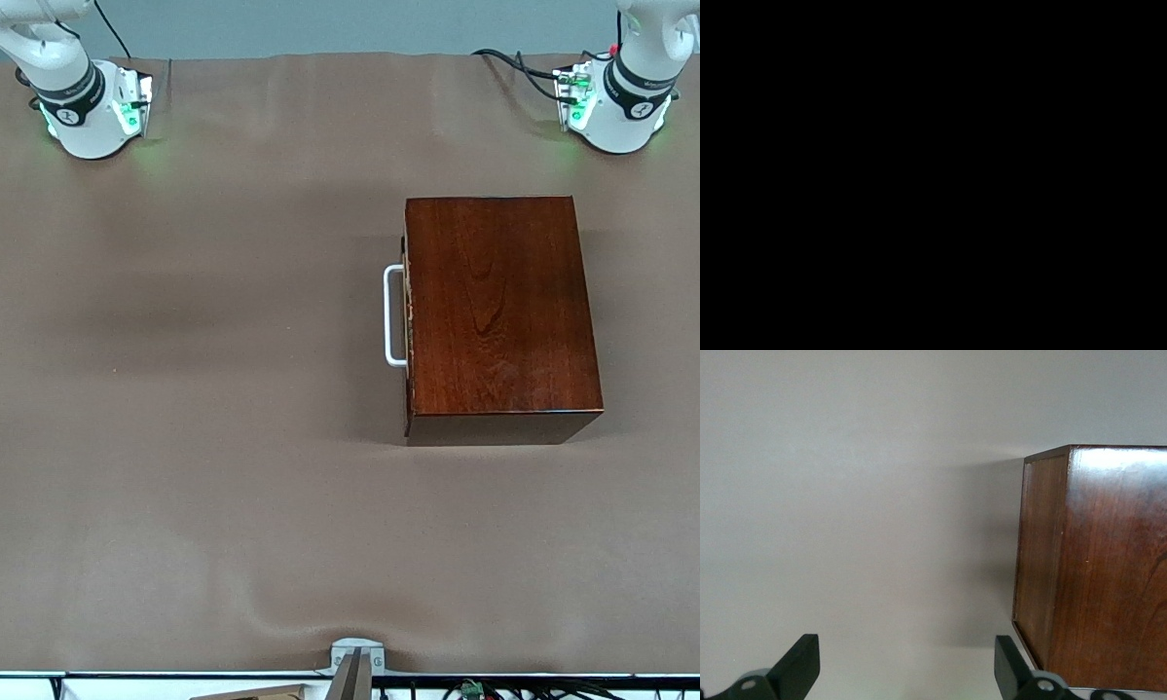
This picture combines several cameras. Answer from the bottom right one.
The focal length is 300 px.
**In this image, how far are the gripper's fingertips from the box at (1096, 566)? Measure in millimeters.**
Looks like 337 mm.

